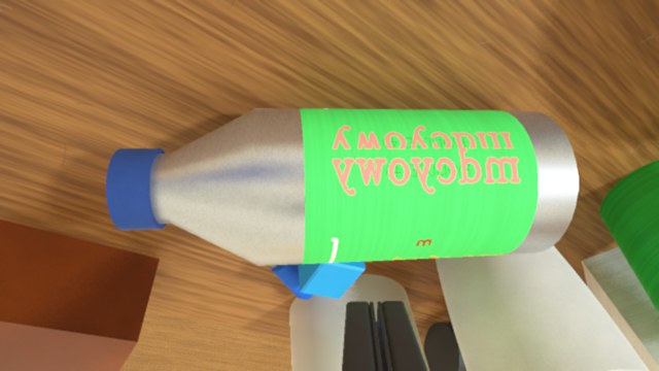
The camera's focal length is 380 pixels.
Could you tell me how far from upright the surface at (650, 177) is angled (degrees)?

8 degrees.

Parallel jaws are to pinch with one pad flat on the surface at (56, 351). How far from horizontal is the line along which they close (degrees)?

90 degrees.

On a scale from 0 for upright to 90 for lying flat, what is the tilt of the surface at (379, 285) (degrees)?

0 degrees.

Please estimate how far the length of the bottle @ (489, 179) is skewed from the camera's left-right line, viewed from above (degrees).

5 degrees.

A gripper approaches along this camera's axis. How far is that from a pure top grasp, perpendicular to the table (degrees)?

43 degrees.

